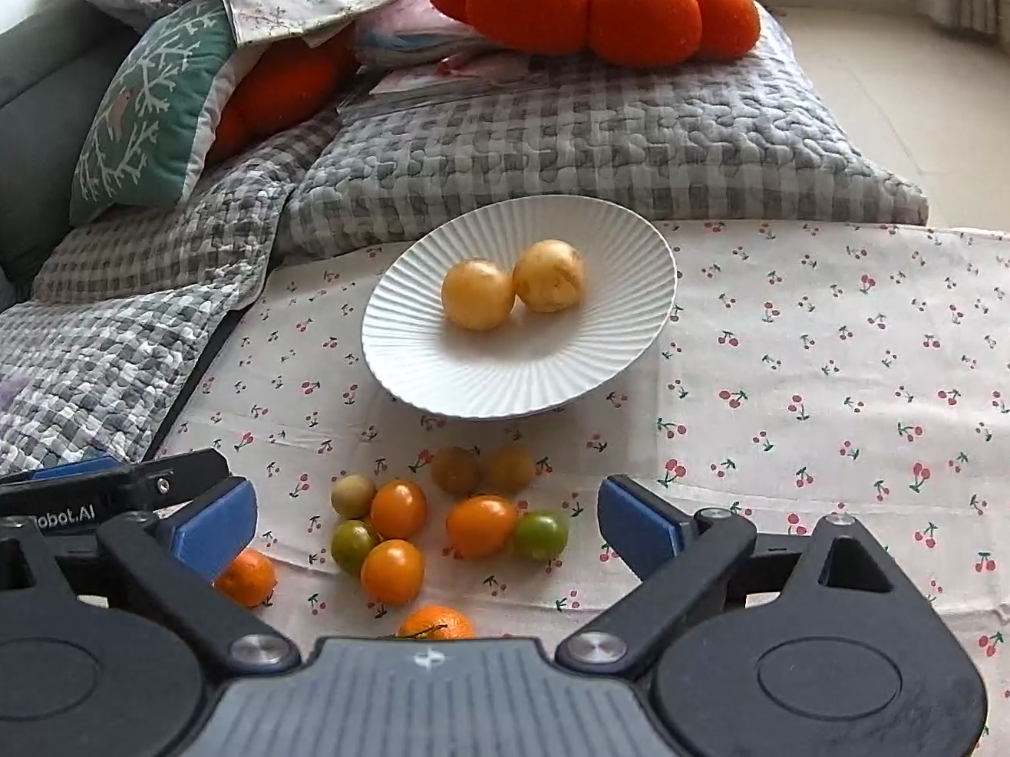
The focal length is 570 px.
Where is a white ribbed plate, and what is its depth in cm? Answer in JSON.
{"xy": [527, 366], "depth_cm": 36.2}
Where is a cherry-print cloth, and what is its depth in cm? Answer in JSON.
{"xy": [825, 366], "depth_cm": 29.2}
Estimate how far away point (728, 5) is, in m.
0.420
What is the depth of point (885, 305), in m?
0.299
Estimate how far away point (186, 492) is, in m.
0.194
